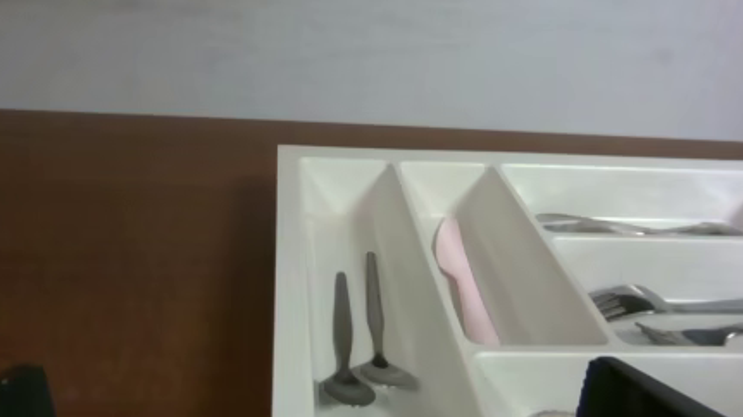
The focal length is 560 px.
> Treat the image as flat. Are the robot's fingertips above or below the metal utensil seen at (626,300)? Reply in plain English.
The robot's fingertips appear below the metal utensil seen at (626,300) in the image.
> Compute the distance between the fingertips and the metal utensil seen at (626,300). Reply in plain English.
About 13.4 inches.
